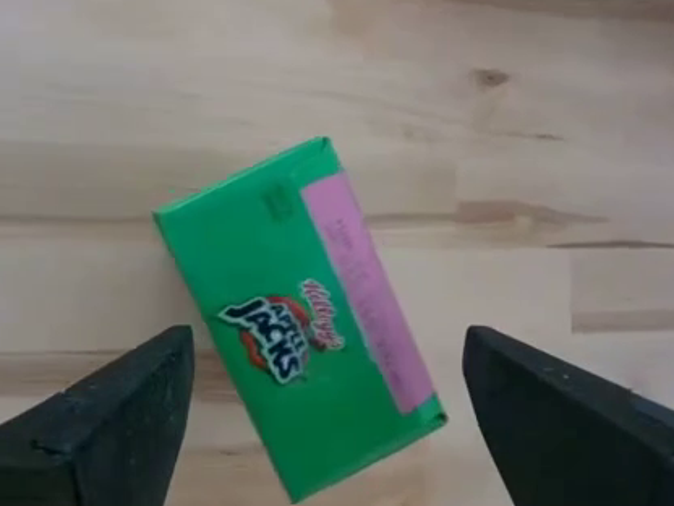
In the wrist view, the vertical jog that puts the tool tip in line with the green cereal box seen at (266, 235) is 2.1 cm up.
Measured along the approach axis, the fingertips are short of the green cereal box seen at (266, 235) by 1.0 cm.
In the left-right direction, the green cereal box seen at (266, 235) is displaced from the claw by 1.4 cm to the left.
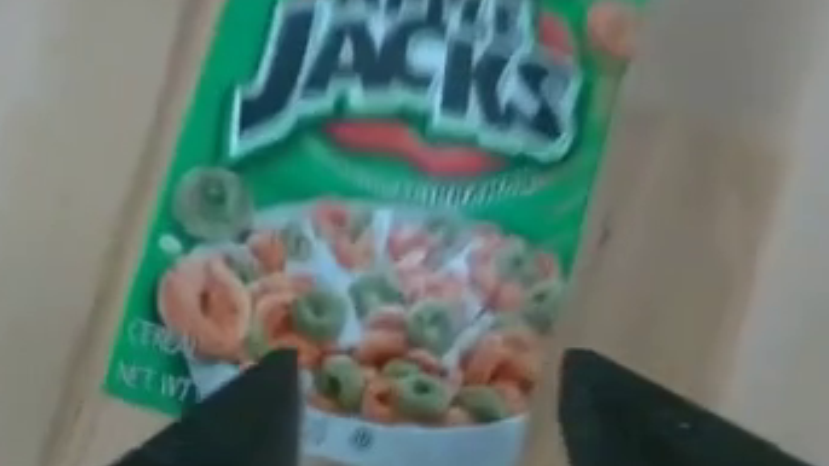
In the wrist view, the vertical jog that puts the tool tip in line with the green cereal box seen at (368, 216) is 1.5 cm up.
Measured along the approach axis, the fingertips are short of the green cereal box seen at (368, 216) by 2.9 cm.
In the left-right direction, the green cereal box seen at (368, 216) is displaced from the claw by 0.9 cm to the left.
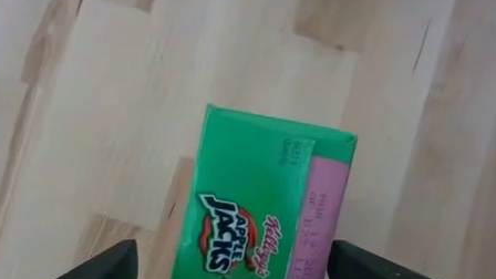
In the wrist view, the vertical jog that puts the tool tip in line with the green cereal box seen at (272, 162) is 3.0 cm up.
In the left-right direction, the green cereal box seen at (272, 162) is displaced from the claw by 0.9 cm to the right.
